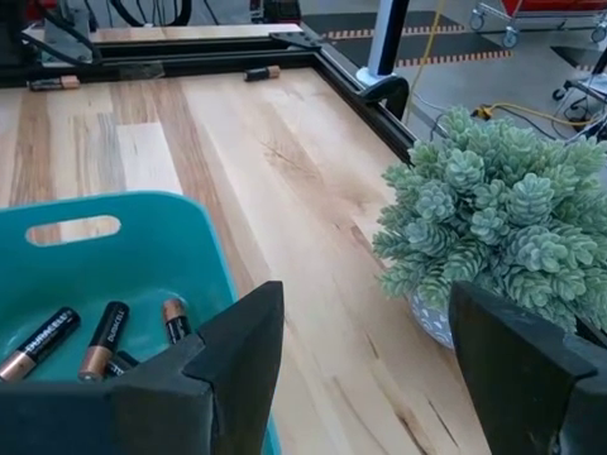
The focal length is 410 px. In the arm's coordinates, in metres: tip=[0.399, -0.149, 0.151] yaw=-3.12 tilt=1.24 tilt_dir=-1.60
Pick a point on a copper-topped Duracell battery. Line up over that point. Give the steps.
Copper-topped Duracell battery: at (60, 326)
Going straight down, the gripper lands: below the image
Gap right in the image ≈ -0.151 m
Gap up in the image ≈ 0.074 m
Image right, in the arm's axes = (cos(yaw), sin(yaw)) = (cos(-3.12), sin(-3.12)) = (-1.000, -0.022)
Image up, in the arm's axes = (-sin(yaw), cos(yaw)) = (0.022, -1.000)
Move = gap right · image right + gap up · image up = -0.151 · (-1.000, -0.022) + 0.074 · (0.022, -1.000) = (0.153, -0.071) m
Goal = tip + move = (0.399, -0.149) + (0.153, -0.071) = (0.552, -0.220) m
Length of the move = √(0.153² + (-0.071)²) = 0.169 m
Already lined up (within 0.02 m)? 0.169 ≥ 0.02, so no
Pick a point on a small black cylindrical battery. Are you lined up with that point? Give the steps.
Small black cylindrical battery: at (115, 362)
Going straight down, the gripper lands: below the image
Gap right in the image ≈ -0.116 m
Gap up in the image ≈ 0.060 m
Image right, in the arm's axes = (cos(yaw), sin(yaw)) = (cos(-3.12), sin(-3.12)) = (-1.000, -0.022)
Image up, in the arm's axes = (-sin(yaw), cos(yaw)) = (0.022, -1.000)
Move = gap right · image right + gap up · image up = -0.116 · (-1.000, -0.022) + 0.060 · (0.022, -1.000) = (0.117, -0.057) m
Goal = tip + move = (0.399, -0.149) + (0.117, -0.057) = (0.516, -0.206) m
Length of the move = √(0.117² + (-0.057)²) = 0.130 m
Lined up (within 0.02 m)? 0.130 ≥ 0.02, so no
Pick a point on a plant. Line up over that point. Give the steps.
Plant: at (503, 220)
Going straight down, the gripper lands: below the image
Gap right in the image ≈ 0.080 m
Gap up in the image ≈ 0.083 m
Image right, in the arm's axes = (cos(yaw), sin(yaw)) = (cos(-3.12), sin(-3.12)) = (-1.000, -0.022)
Image up, in the arm's axes = (-sin(yaw), cos(yaw)) = (0.022, -1.000)
Move = gap right · image right + gap up · image up = 0.080 · (-1.000, -0.022) + 0.083 · (0.022, -1.000) = (-0.078, -0.085) m
Goal = tip + move = (0.399, -0.149) + (-0.078, -0.085) = (0.321, -0.234) m
Length of the move = √((-0.078)² + (-0.085)²) = 0.115 m
Already lined up (within 0.02 m)? 0.115 ≥ 0.02, so no
